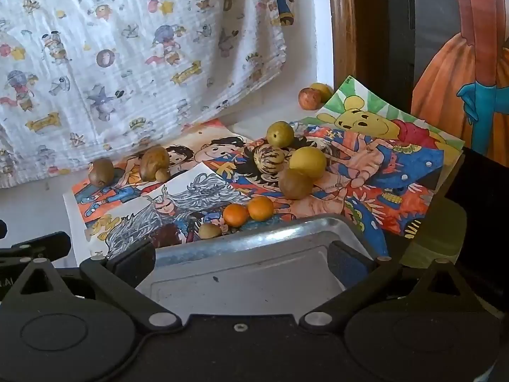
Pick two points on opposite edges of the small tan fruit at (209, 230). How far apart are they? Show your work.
Physical size ≈ 3.2 cm
Endpoints: (198, 232), (221, 229)
Apparent size = sqrt((221 - 198)^2 + (232 - 229)^2) = 23 px
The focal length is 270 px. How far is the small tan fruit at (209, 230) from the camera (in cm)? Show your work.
Distance = focal length * physical size / apparent size = 270 * 3.2 / 23 = 37.6 cm
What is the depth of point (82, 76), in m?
0.40
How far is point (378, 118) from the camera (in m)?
0.60
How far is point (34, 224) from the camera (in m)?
0.46
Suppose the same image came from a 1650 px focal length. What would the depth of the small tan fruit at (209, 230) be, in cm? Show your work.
Distance = focal length * physical size / apparent size = 1650 * 3.2 / 23 = 229.6 cm
